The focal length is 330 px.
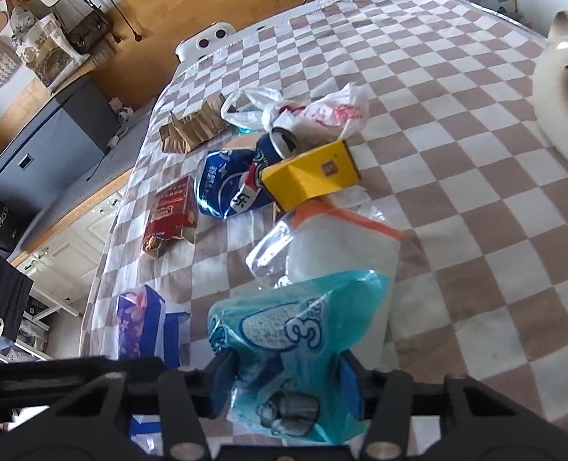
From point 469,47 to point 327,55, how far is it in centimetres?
22.0

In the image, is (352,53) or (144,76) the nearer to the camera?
(352,53)

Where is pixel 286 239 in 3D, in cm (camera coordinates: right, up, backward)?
(0.1, -0.5, -20.1)

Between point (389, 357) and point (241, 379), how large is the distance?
99 millimetres

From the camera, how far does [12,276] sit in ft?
4.00

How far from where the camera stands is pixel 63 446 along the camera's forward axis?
0.04m

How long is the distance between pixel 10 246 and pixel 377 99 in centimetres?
178.7

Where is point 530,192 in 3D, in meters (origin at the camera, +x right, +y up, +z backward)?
(0.188, 0.036, -0.204)

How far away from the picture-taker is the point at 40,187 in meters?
1.31

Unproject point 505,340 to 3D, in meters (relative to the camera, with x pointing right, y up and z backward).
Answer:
(0.129, -0.060, -0.155)

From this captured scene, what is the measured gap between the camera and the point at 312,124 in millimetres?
288

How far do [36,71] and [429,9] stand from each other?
5.323 feet

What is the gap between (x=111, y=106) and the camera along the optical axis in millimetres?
1437

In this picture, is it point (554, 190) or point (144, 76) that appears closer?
point (554, 190)

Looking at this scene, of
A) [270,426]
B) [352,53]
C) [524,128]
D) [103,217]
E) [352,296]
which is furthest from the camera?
[103,217]

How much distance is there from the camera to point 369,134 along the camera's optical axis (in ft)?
1.03

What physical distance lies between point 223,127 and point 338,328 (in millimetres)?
358

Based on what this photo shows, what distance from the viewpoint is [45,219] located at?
1.29 metres

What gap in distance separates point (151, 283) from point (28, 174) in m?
1.48

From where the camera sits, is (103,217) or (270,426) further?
(103,217)

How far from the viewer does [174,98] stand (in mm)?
639

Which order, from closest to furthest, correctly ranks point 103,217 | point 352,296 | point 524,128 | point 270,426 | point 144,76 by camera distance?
point 270,426
point 352,296
point 524,128
point 103,217
point 144,76

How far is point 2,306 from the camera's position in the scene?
1.09 meters
